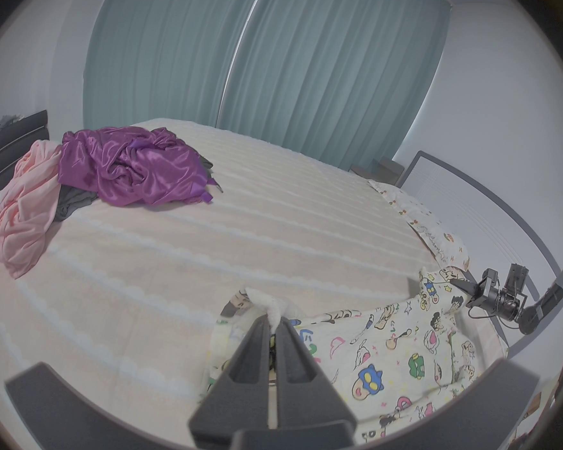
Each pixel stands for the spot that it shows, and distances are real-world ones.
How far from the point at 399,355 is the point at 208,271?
0.312 metres

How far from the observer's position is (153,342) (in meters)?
0.114

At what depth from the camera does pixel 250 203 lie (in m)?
0.375

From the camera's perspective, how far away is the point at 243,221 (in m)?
0.315

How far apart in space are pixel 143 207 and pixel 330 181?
74.2cm

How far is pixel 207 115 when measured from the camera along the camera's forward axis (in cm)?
112.0

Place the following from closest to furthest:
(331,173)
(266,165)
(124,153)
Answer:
(124,153)
(266,165)
(331,173)

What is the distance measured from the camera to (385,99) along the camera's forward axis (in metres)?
1.119

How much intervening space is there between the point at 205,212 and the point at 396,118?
1816 millimetres

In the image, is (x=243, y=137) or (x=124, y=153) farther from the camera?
(x=243, y=137)

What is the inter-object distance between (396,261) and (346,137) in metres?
1.303

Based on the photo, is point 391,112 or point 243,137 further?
point 391,112

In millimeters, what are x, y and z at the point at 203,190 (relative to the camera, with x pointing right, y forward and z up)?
(-157, 311, 71)

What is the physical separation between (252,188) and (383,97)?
156.0 centimetres

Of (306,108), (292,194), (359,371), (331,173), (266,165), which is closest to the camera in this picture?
(359,371)

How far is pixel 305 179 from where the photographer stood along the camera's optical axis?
65.3 centimetres

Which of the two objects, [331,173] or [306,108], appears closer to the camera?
[331,173]

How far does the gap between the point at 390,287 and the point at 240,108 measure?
144.3cm

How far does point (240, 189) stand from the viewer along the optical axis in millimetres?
412

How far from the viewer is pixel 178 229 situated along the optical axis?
9.42 inches

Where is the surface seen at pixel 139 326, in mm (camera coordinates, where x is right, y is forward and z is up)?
(-146, 118, -105)

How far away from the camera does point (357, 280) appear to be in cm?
29.1

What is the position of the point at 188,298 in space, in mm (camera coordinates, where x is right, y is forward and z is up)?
(-109, 167, -86)
